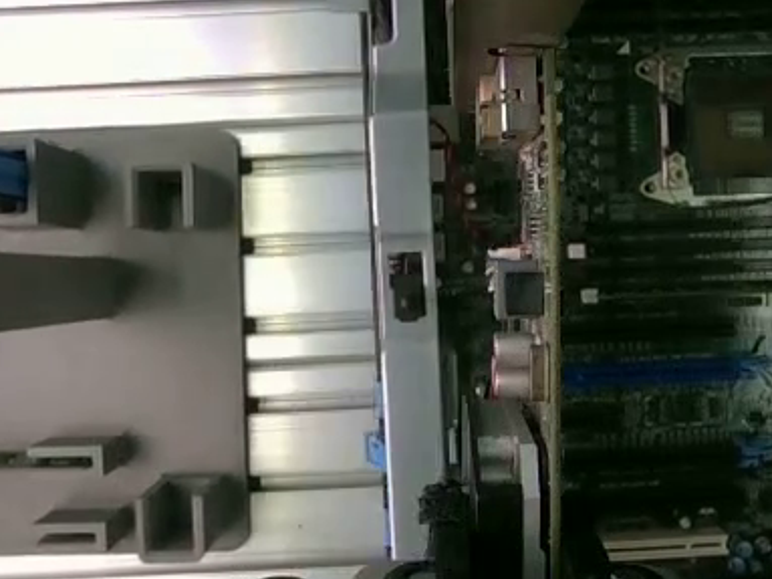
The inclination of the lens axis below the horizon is 84°.
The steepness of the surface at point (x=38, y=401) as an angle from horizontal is 2°.
